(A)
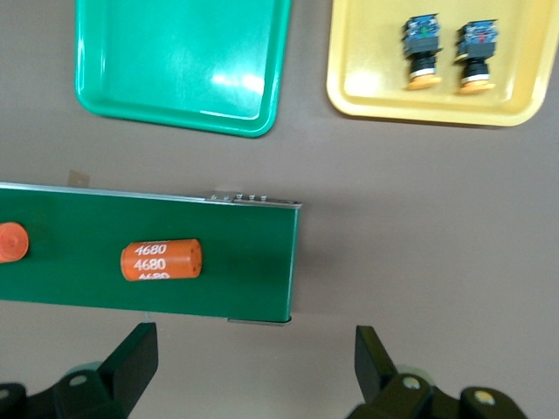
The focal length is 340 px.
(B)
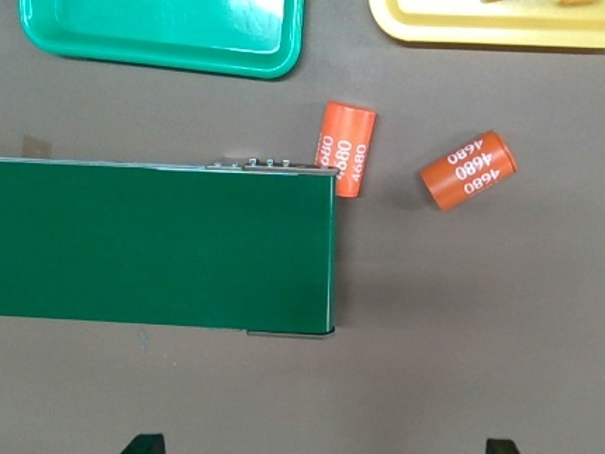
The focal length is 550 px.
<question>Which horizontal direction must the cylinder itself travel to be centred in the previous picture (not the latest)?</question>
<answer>right</answer>
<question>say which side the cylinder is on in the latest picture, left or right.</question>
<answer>right</answer>
